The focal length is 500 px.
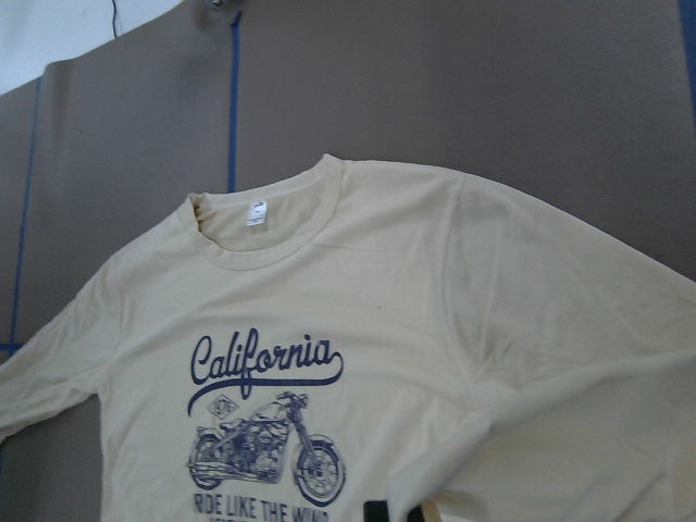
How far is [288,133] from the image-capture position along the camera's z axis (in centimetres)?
49.1

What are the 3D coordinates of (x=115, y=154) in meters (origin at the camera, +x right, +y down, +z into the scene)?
(-0.292, -0.130, 0.627)

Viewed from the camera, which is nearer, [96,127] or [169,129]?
[169,129]

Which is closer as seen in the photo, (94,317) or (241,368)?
(241,368)

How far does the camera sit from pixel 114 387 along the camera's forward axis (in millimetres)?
552

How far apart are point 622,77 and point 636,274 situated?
13.7 centimetres

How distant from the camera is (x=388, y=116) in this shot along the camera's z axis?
437 mm

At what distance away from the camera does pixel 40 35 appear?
3.220ft

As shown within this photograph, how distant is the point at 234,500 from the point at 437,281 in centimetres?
27.1

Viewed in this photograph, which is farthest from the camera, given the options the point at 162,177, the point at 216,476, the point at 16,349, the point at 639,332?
the point at 16,349

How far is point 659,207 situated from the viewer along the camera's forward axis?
322mm

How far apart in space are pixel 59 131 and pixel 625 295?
0.73 m

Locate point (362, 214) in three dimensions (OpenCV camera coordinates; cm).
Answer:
(1.1, -3.8, 43.1)

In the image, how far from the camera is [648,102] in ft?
1.10

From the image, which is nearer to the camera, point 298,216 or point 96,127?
point 298,216

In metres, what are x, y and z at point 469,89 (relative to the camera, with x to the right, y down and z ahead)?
(0.096, -0.136, 0.403)

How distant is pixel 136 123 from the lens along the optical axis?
0.62m

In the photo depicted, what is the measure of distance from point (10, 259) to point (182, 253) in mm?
359

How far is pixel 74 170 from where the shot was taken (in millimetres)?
670

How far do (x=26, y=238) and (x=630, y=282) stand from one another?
0.74 meters

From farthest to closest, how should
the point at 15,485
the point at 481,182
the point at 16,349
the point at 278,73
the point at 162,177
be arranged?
the point at 16,349 > the point at 15,485 > the point at 162,177 > the point at 278,73 > the point at 481,182

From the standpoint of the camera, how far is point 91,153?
65.5 cm

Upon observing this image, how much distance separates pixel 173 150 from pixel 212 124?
6.2 centimetres
